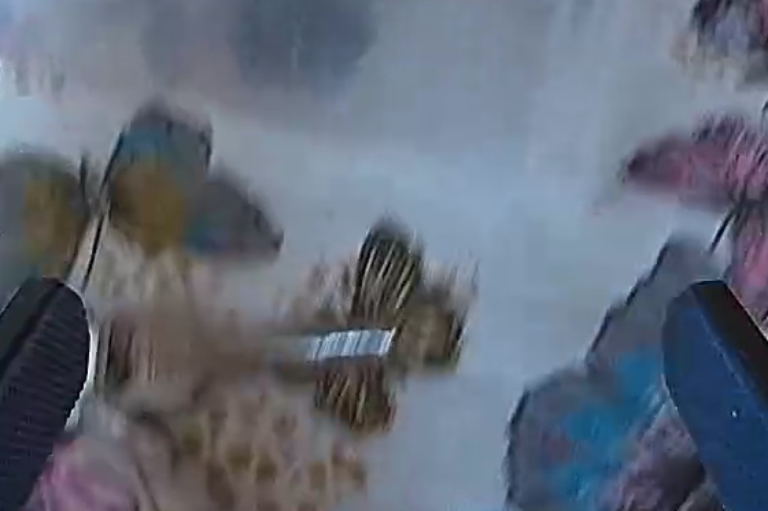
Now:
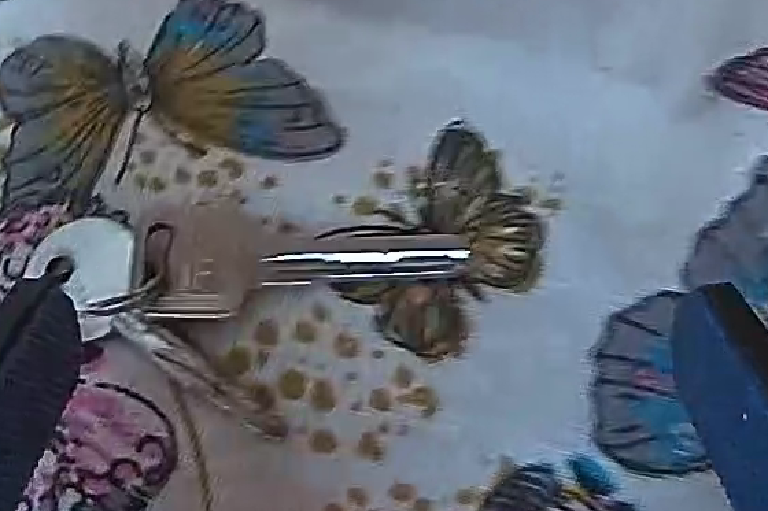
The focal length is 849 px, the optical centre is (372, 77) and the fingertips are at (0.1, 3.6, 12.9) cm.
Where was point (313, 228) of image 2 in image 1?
[256, 322]
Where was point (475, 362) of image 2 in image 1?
[401, 438]
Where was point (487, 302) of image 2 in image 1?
[411, 384]
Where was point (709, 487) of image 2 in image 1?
out of view
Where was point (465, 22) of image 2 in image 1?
[393, 132]
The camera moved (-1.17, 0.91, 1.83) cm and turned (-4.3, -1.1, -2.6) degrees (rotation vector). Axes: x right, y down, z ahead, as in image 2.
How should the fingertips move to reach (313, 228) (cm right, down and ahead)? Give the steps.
Same point in image 1: (256, 322)
Lens distortion: too large to triangulate
Estimated depth ≈ 15.4 cm
Right of the camera = (x - centre x) × depth / focal length = (313 - 372) × 15.4 / 849 = -1.1 cm
Down from the camera = (y - centre y) × depth / focal length = (228 - 77) × 15.4 / 849 = 2.7 cm
Offset = (right, down, depth) - fingertips = (-1.1, 2.7, 15.4) - (0.1, 3.6, 12.9) = (-1.2, -0.9, 2.5) cm
If I closed now, would that point be between the fingertips? no
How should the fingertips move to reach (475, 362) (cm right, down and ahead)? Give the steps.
Same point in image 1: (401, 438)
Lens distortion: significant, but it mostly cancels in the depth
Without the rotation = (401, 438) rotated by (4.3, 1.1, 2.6) degrees = (402, 366)
Parallax in x = 402 - 475 = -73 px
Pixels from centre = 402 - 372 = 30 px
Depth = (focal length × move right - pixels from centre × move ahead) / parallax = (849 × (-1.17) - 30 × 1.83) / (-73) = (-993.33 - 54.9) / (-73) = -1048.23 / (-73) = 14.4 cm
Right of the camera ≈ 1.8 cm
Down from the camera ≈ 5.1 cm
Offset = (right, down, depth) - fingertips = (1.8, 5.1, 14.4) - (0.1, 3.6, 12.9) = (1.7, 1.5, 1.5) cm
If I closed now, would that point be between the fingertips? maybe
